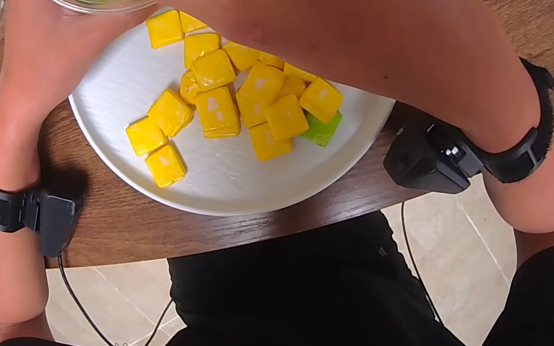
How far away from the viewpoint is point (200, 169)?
0.699 feet

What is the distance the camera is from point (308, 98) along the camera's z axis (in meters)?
0.188

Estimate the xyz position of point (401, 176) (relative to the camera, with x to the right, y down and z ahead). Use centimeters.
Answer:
(6.5, 0.3, 16.3)

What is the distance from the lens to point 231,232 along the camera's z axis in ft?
0.779

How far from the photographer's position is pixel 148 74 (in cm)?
19.9

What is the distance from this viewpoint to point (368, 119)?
0.202 metres

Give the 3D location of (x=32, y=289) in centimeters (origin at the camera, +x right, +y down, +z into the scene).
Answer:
(-22.1, 11.9, 22.7)

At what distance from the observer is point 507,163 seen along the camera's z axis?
0.436 ft

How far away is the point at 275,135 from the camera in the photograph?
19.5cm

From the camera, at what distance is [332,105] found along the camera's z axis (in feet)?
0.627

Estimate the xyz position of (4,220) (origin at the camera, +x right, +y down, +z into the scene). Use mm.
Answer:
(-195, 43, 174)

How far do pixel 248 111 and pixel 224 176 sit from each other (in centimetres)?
4.7

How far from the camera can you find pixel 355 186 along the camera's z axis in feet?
0.749
